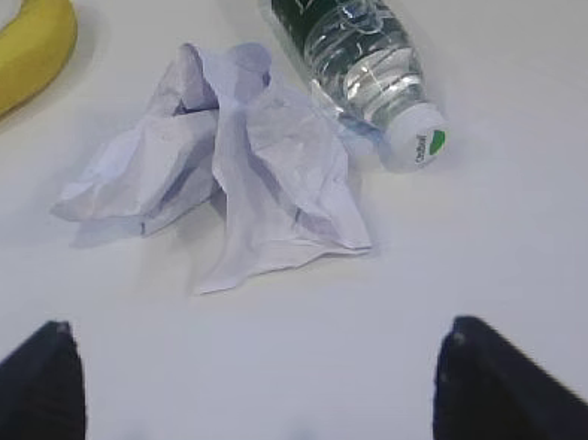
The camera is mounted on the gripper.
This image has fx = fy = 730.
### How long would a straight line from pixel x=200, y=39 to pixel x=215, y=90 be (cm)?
14.9

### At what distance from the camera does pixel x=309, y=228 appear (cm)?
38.4

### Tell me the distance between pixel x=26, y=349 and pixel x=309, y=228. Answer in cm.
28.4

